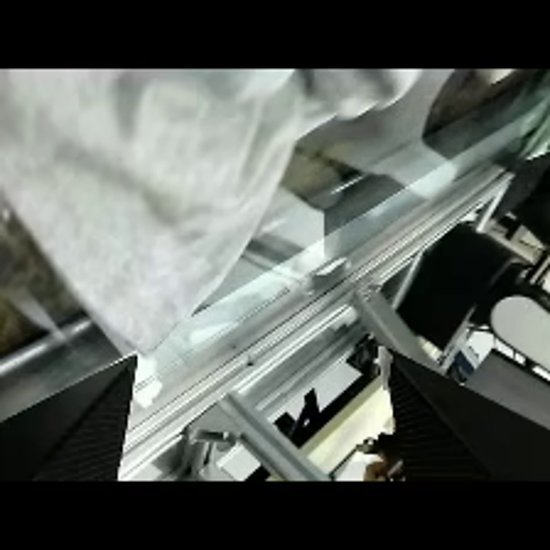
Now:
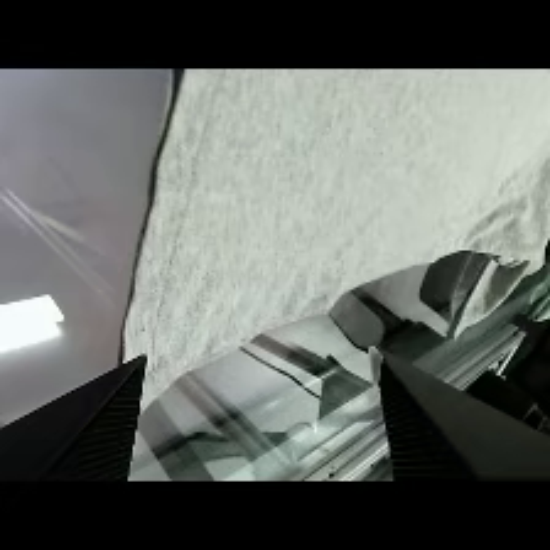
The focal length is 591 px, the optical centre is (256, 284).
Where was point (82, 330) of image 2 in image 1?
out of view
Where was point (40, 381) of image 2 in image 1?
out of view
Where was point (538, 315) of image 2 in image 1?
[531, 151]
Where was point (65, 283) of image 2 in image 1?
out of view
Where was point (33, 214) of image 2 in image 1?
out of view
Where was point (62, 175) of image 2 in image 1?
out of view
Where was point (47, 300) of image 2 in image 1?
out of view
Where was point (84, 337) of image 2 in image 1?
out of view
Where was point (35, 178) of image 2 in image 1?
out of view
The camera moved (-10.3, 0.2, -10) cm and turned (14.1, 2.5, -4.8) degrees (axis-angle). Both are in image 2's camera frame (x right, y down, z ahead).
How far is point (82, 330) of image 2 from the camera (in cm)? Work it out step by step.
Same point in image 1: out of view, so can't triangulate
Depth by eye ≈ 21.6 cm
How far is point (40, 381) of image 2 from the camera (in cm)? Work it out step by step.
Same point in image 1: out of view, so can't triangulate
Depth by eye ≈ 21.5 cm
